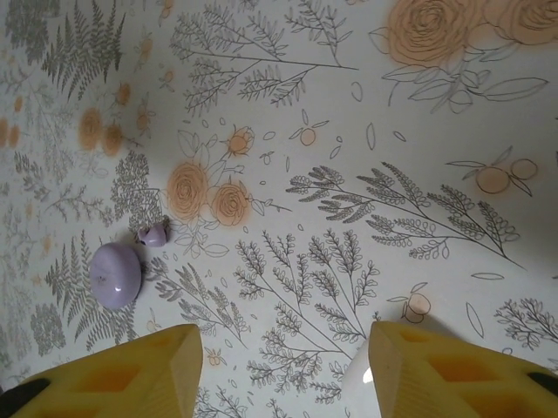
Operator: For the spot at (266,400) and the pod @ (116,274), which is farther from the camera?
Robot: The pod @ (116,274)
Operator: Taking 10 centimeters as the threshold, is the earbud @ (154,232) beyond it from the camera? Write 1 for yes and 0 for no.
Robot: 1
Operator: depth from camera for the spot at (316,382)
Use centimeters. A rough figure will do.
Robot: Roughly 17 centimeters
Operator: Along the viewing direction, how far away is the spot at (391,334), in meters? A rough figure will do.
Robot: Roughly 0.08 meters
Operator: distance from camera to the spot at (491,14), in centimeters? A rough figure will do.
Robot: Roughly 14 centimeters
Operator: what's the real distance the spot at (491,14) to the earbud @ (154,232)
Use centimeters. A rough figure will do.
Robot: Roughly 22 centimeters
